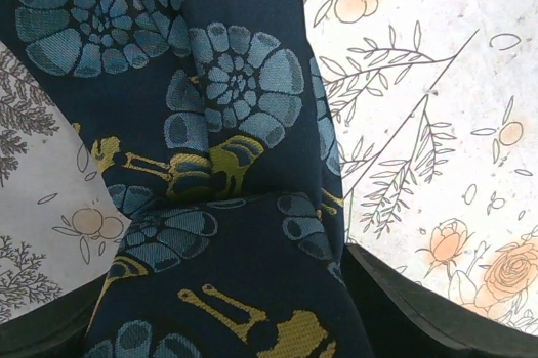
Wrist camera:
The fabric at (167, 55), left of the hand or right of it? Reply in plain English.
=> Left for the fabric at (167, 55).
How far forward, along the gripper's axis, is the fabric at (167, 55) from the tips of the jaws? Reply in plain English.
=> 2.7 cm along the approach axis.
